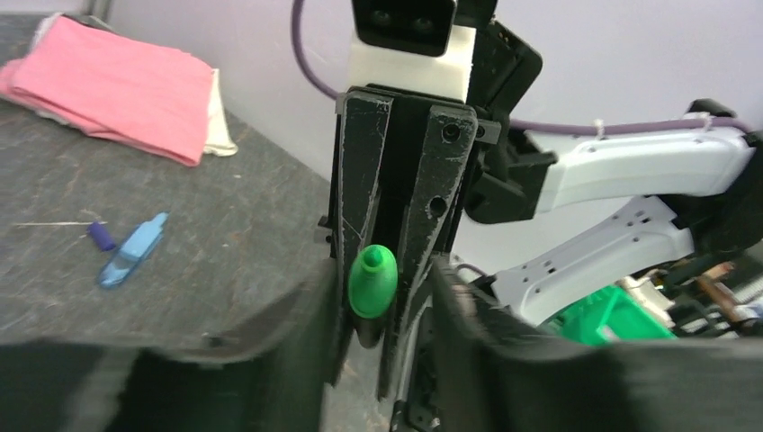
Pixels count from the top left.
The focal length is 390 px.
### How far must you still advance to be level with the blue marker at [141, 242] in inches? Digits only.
5.9

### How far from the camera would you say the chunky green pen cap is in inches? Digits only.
5.0

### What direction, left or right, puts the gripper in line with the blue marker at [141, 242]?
left

